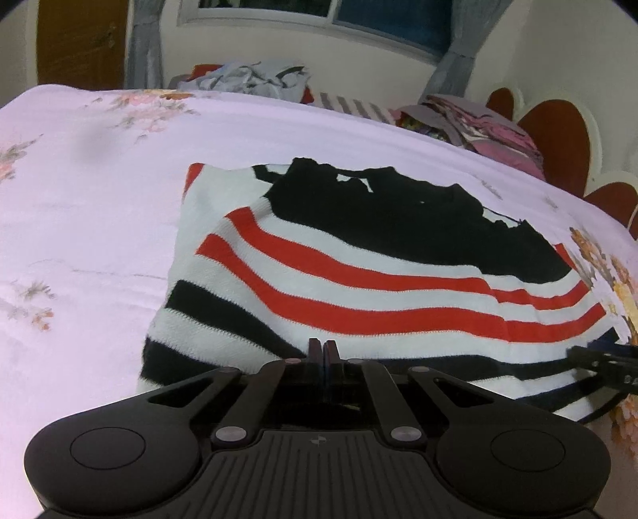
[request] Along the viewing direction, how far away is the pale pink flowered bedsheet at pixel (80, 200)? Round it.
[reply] 0.20 m.
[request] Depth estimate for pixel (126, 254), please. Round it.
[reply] 0.18 m.
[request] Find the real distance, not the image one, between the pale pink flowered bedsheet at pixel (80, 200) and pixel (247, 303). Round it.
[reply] 0.20 m.
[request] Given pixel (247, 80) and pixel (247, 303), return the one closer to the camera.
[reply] Pixel (247, 303).
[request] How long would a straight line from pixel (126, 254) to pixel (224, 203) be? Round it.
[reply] 0.08 m.
